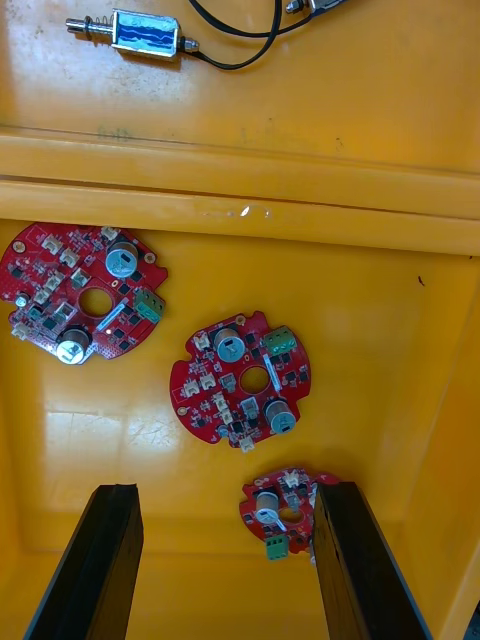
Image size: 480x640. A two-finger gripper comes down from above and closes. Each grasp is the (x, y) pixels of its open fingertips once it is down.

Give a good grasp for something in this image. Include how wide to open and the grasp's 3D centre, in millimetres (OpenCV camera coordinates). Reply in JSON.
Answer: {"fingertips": [[181, 436], [304, 403]], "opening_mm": 87, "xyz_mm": [8, 75, 266]}

